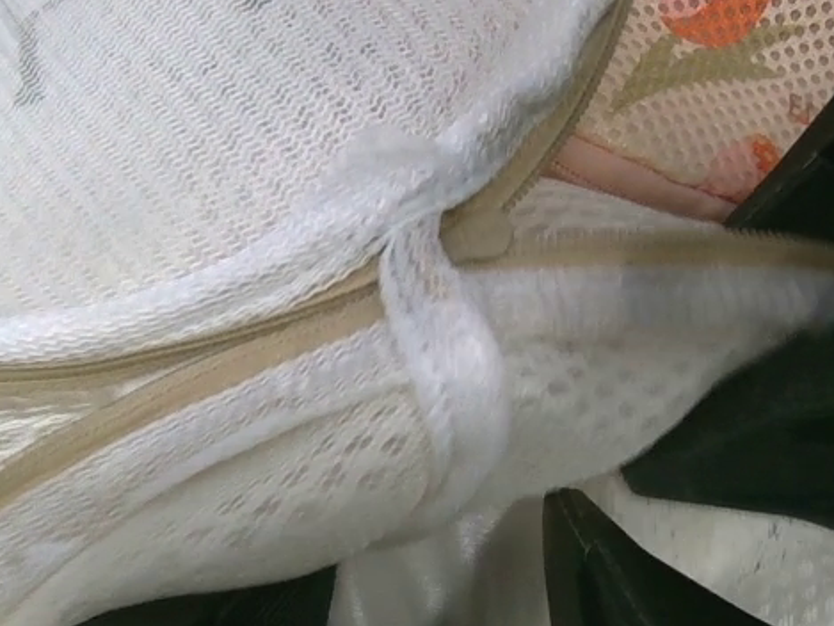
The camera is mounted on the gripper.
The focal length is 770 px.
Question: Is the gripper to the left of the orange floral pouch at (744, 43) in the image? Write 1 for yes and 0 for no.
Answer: 1

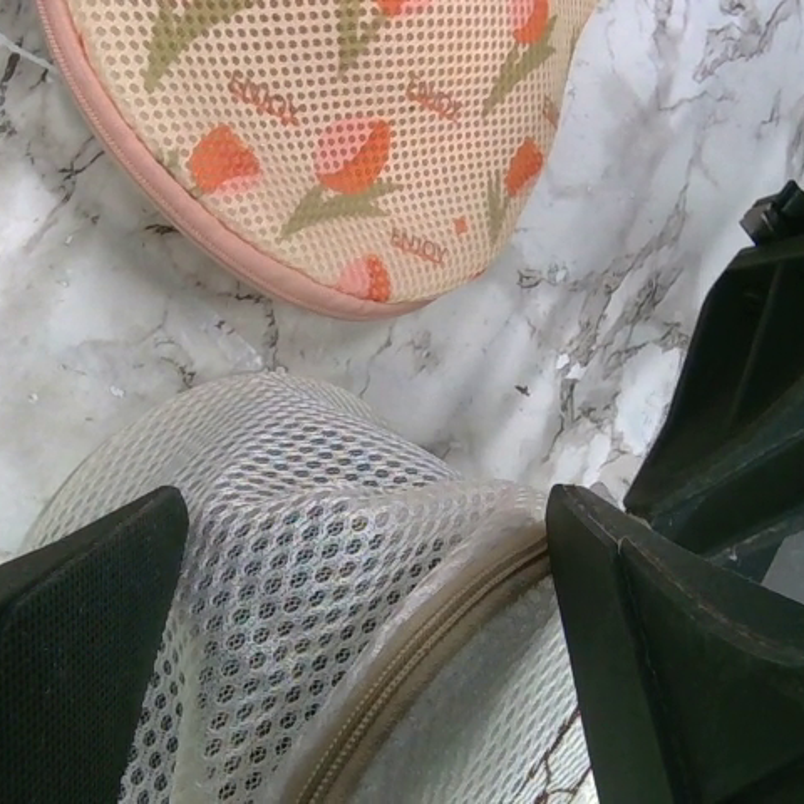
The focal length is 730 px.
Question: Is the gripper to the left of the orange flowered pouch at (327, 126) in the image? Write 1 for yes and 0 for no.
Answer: 0

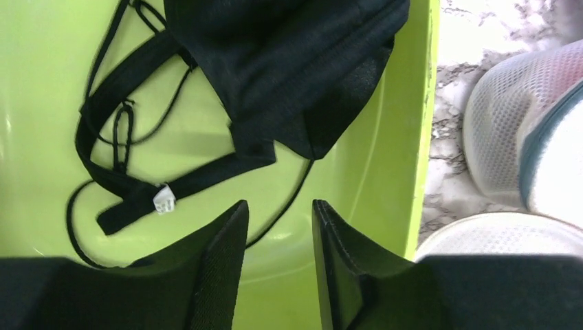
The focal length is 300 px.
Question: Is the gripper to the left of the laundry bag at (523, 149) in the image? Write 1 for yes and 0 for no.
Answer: 1

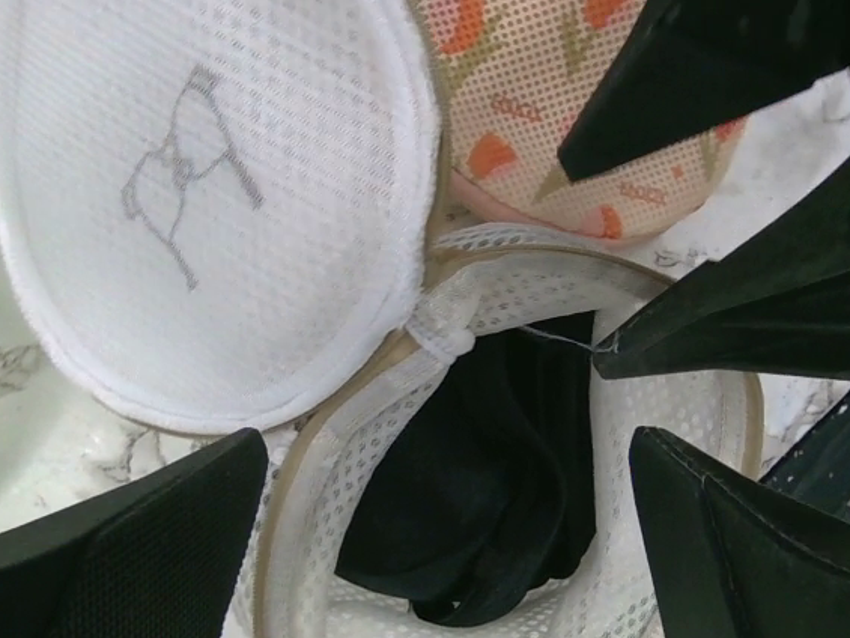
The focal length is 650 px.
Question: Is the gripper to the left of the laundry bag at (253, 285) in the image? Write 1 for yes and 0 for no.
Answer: 0

